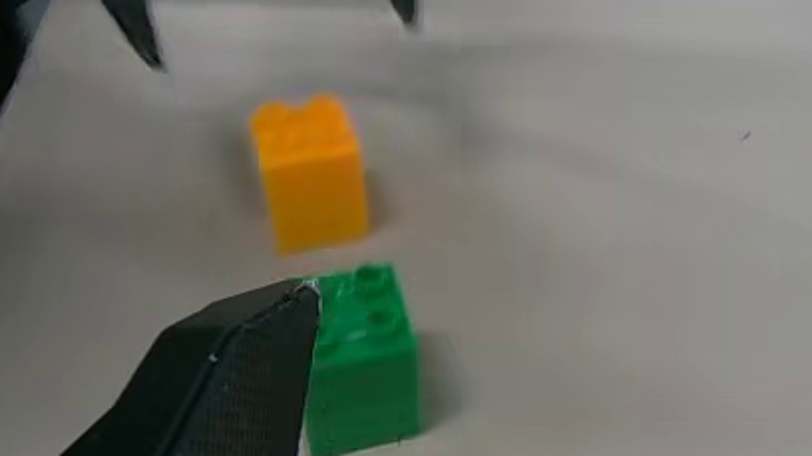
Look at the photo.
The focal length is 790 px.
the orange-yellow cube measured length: 4.4 cm
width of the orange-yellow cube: 2.9 cm
